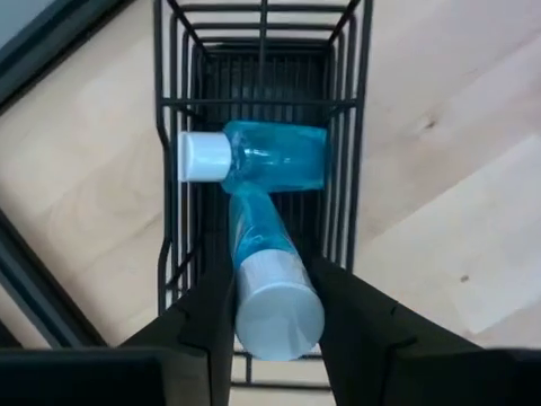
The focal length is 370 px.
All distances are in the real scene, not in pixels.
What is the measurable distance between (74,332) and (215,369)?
204mm

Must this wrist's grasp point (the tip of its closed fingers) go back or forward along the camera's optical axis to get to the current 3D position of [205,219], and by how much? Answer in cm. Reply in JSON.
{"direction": "forward", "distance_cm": 10.9}

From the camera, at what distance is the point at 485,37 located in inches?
8.48

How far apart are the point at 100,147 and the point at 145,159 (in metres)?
0.030

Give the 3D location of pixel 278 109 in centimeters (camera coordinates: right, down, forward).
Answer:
(0.4, -5.2, 20.6)

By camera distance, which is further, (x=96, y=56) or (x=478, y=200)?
(x=478, y=200)

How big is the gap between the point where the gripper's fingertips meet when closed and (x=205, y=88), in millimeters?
139

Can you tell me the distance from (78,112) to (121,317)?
13.8 centimetres

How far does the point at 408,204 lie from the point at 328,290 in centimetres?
16.2

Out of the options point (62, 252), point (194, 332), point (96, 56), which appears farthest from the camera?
point (62, 252)

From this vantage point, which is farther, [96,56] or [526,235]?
[526,235]

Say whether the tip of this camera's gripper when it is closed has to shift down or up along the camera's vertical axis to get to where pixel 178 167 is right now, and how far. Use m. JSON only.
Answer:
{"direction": "up", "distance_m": 0.035}

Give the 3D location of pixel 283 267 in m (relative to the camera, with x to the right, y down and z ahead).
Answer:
(0.003, 0.016, 0.088)

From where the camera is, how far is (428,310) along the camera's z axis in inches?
9.66

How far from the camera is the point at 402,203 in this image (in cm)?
23.2

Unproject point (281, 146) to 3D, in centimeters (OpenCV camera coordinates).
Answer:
(0.5, -2.7, 17.4)

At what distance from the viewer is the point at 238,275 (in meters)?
0.092

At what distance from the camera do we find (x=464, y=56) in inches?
8.54

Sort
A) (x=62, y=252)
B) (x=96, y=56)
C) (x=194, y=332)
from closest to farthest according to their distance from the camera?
(x=194, y=332) < (x=96, y=56) < (x=62, y=252)

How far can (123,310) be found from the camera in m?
0.240

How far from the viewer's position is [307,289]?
0.272 ft

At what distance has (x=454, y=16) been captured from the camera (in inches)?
8.38

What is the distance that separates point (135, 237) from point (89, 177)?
48 mm

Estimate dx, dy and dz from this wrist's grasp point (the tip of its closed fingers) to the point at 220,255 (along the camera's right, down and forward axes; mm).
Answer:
(-31, 12, 111)

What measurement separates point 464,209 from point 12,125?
0.939ft

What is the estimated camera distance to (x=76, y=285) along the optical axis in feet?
0.772
